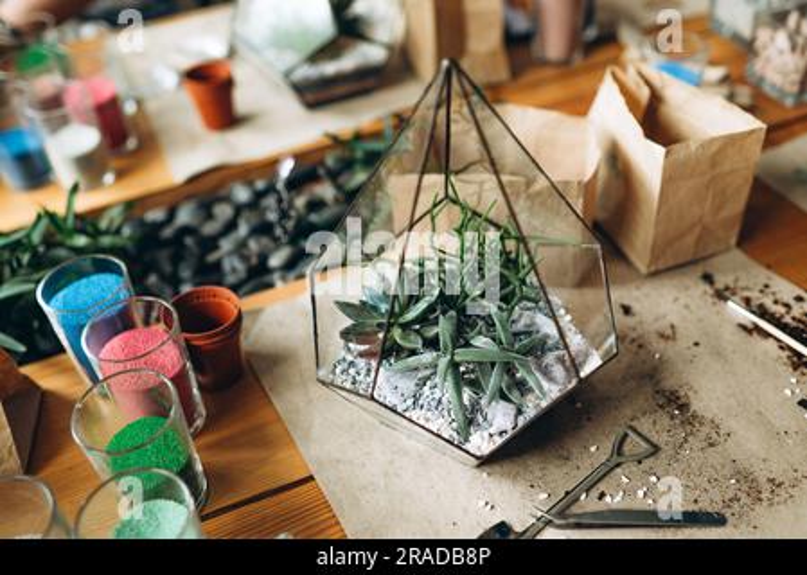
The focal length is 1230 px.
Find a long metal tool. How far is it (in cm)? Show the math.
Position in the image: (635, 518)
Edge pixels: (543, 516), (725, 518)
Size in the image = sqrt((725 - 543)**2 + (518 - 516)**2) = 182 px
Real size ~ 9.7 cm
Distance from the camera = focal length * real size / size in the image = 1230 * 9.7 / 182 = 65.6 cm
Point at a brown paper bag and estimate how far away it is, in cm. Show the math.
Position in the image: (671, 168)
Edge pixels: (647, 67), (692, 259)
Size in the image = sqrt((692 - 647)**2 + (259 - 67)**2) = 197 px
Real size ~ 12.8 cm
Distance from the camera = focal length * real size / size in the image = 1230 * 12.8 / 197 = 79.9 cm
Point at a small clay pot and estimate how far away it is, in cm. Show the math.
Position in the image: (212, 335)
Edge pixels: (202, 286), (221, 389)
Size in the image = sqrt((221 - 202)**2 + (389 - 286)**2) = 105 px
Real size ~ 6.4 cm
Distance from the camera = focal length * real size / size in the image = 1230 * 6.4 / 105 = 75.0 cm
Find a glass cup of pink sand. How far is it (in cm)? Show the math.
Position in the image: (144, 347)
Edge pixels: (99, 311), (203, 405)
Size in the image = sqrt((203 - 99)**2 + (405 - 311)**2) = 140 px
Real size ~ 8.2 cm
Distance from the camera = focal length * real size / size in the image = 1230 * 8.2 / 140 = 72.0 cm
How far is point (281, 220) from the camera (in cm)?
94.5
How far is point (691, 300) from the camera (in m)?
0.787
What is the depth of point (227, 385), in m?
0.757
